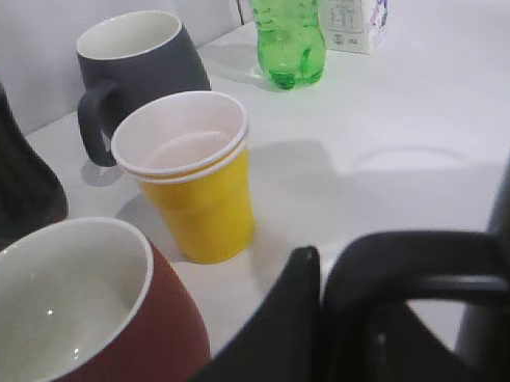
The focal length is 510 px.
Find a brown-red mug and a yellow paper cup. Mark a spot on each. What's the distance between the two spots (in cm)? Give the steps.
Brown-red mug: pixel (71, 332), depth ~ 24.6 cm
Yellow paper cup: pixel (190, 176), depth ~ 25.7 cm
Gap across the image ~ 9.1 cm
Depth gap = 25.7 - 24.6 = 1.1 cm
Distance = sqrt(gap across the image**2 + depth gap**2) = sqrt(9.1**2 + 1.1**2) = 9.2 cm
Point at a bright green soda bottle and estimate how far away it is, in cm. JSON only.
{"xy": [278, 0], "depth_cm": 42.8}
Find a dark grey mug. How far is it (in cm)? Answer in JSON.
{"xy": [133, 67], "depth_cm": 36.1}
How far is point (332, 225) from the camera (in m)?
0.328
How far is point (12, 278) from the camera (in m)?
0.220
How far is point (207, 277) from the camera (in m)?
0.304
